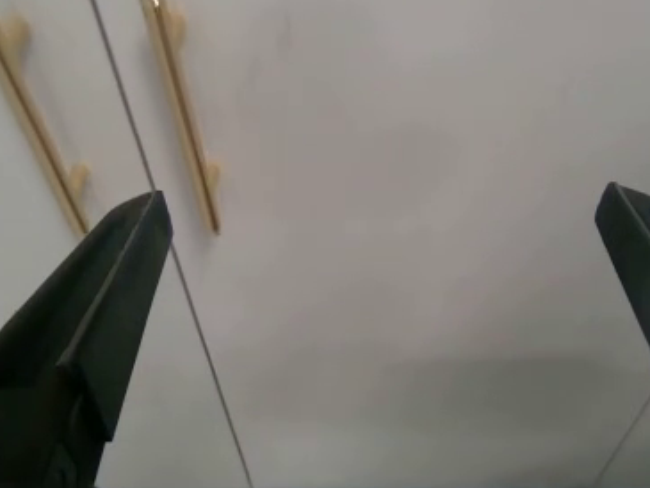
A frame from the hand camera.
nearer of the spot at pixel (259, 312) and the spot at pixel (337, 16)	spot at pixel (337, 16)
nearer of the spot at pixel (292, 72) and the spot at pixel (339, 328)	spot at pixel (292, 72)
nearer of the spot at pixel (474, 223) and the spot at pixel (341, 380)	spot at pixel (474, 223)
